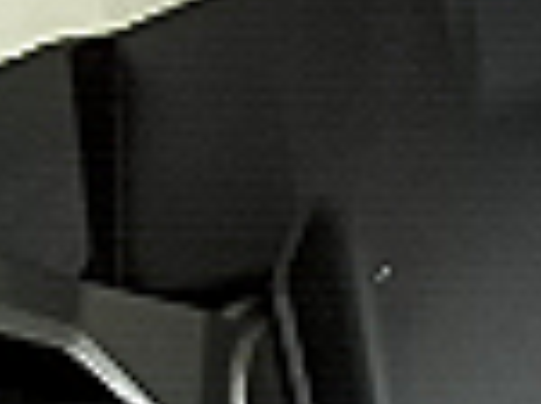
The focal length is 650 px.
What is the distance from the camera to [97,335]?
30.1cm

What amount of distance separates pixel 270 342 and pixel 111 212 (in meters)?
0.226

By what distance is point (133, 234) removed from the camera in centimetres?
56.7

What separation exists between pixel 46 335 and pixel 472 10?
286mm

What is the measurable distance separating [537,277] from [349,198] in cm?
12.7

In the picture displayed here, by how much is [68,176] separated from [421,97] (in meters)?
0.306

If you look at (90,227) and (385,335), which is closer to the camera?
(385,335)

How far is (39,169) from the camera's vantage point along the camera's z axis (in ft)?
1.910

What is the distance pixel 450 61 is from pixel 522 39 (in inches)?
1.76

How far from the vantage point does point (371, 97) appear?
41.2 centimetres

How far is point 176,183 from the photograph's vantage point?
54.8cm

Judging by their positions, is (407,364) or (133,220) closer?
(407,364)

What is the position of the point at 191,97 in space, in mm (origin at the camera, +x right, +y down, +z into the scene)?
(-61, -84, 552)

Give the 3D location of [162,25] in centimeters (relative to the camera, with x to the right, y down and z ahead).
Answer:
(-8.7, -14.9, 58.4)

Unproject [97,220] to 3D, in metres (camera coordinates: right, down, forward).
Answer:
(-0.134, 0.015, 0.557)

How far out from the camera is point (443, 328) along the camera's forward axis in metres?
0.376

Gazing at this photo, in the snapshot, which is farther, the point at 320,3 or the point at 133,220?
the point at 133,220

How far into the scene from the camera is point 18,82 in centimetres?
60.3

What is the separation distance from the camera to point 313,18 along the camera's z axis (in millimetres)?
440

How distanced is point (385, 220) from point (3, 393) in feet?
0.720

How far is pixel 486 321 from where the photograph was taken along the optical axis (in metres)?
0.364
